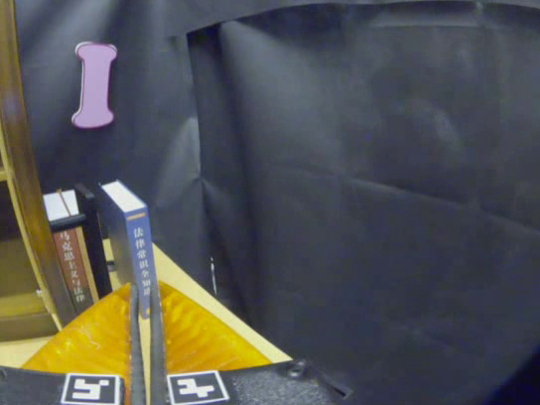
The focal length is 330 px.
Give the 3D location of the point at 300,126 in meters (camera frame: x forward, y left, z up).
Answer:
(0.689, -0.074, 0.182)

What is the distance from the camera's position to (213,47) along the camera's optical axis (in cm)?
85.1

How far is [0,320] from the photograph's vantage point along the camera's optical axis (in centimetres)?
38.1

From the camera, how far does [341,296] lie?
2.452 feet

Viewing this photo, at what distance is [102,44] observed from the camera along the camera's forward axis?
801 millimetres

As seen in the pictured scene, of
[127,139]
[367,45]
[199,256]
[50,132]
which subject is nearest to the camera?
[367,45]

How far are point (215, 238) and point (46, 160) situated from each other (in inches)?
27.70

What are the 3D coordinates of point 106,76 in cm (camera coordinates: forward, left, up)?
(85.6, 50.6, 46.7)

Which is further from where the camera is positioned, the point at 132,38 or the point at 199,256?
the point at 199,256

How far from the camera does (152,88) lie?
98.1 centimetres

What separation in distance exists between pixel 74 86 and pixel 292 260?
89.3 cm

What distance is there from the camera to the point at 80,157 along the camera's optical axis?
919 millimetres

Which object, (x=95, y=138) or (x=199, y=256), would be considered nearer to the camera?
(x=95, y=138)

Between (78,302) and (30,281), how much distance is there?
134 millimetres

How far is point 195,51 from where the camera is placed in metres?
0.94

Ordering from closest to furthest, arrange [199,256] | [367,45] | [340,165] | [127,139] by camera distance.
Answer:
[367,45], [340,165], [127,139], [199,256]

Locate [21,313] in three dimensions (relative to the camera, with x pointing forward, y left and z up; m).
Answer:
(0.412, 0.409, -0.251)

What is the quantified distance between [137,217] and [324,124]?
42.4cm

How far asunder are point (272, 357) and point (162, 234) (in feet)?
2.80

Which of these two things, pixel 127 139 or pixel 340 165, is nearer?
pixel 340 165

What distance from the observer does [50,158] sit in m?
0.85

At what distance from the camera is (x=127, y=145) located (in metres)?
1.01

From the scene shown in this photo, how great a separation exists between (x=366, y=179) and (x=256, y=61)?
1.308ft
